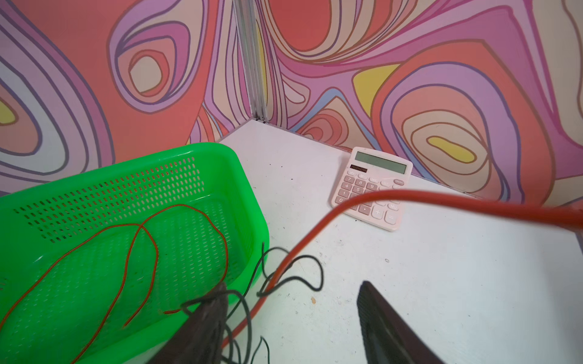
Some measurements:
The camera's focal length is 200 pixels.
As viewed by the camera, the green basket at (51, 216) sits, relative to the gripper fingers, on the left.
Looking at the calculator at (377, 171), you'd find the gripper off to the left in this shot.
